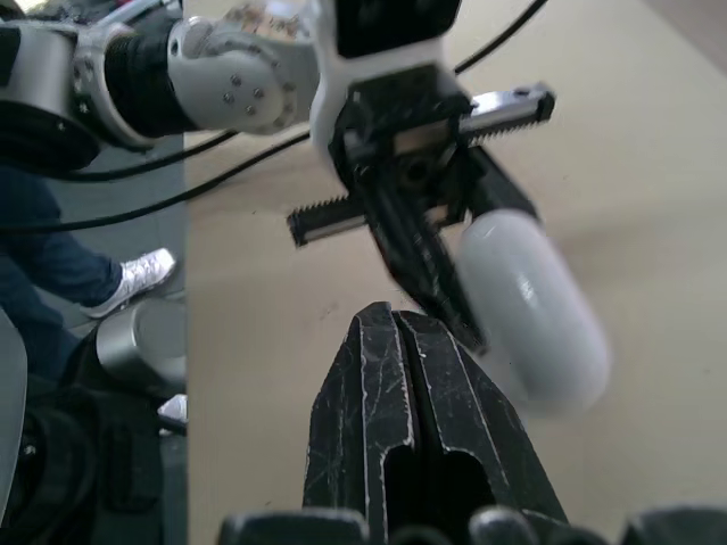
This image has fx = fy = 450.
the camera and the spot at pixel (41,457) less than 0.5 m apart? Yes.
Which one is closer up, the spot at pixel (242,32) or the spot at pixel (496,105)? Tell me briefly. That's the spot at pixel (496,105).
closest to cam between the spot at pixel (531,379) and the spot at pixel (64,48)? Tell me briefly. The spot at pixel (531,379) sits closer.
